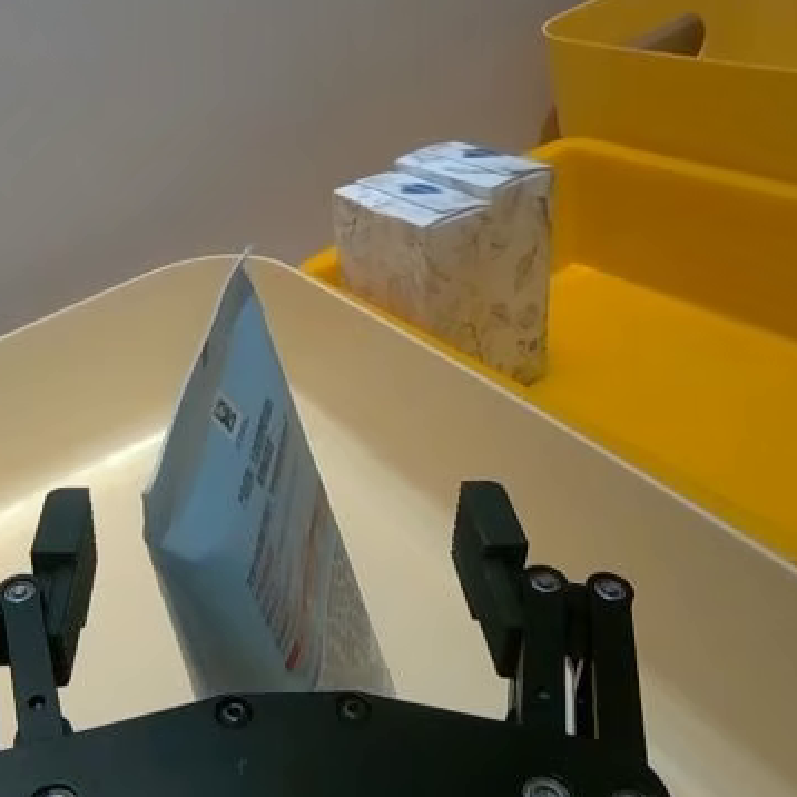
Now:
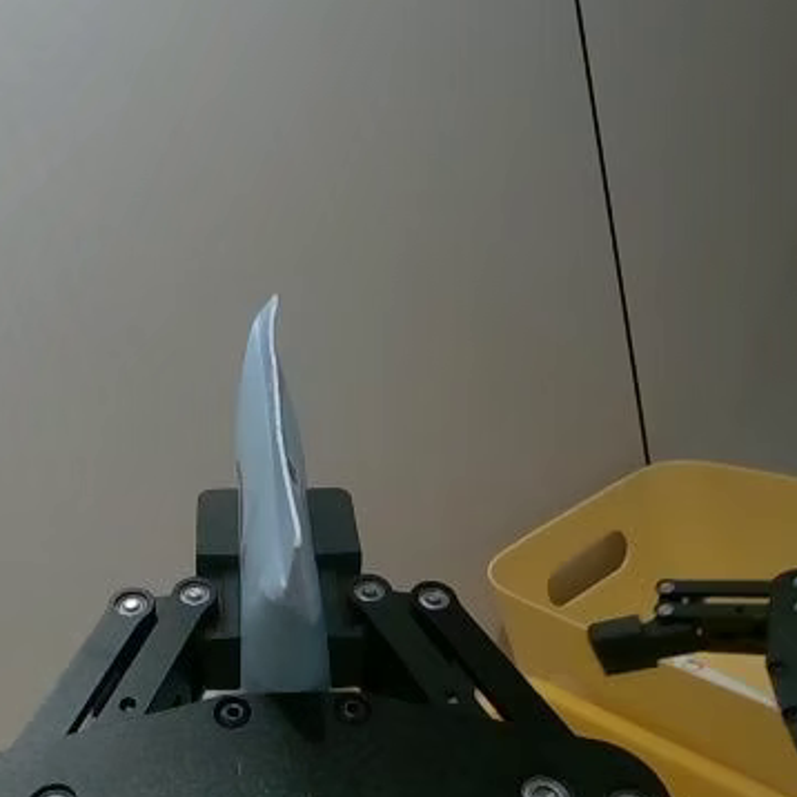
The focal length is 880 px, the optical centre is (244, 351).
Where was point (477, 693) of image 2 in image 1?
on the gripper
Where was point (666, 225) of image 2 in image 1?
out of view
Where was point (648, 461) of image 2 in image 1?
out of view
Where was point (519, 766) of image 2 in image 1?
on the gripper
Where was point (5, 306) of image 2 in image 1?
out of view
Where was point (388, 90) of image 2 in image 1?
out of view
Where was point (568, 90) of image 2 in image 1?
out of view
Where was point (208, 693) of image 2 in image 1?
moved
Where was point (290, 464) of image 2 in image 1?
moved
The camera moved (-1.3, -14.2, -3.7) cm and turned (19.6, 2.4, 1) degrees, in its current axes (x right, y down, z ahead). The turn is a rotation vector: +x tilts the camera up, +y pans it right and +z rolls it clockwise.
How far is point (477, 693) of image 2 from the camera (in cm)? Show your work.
Match in image 1: it moves with the camera, so can't triangulate
Estimated depth ~ 13.8 cm
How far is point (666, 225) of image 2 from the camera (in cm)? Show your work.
Match in image 1: out of view, so can't triangulate
Estimated depth ~ 60.9 cm
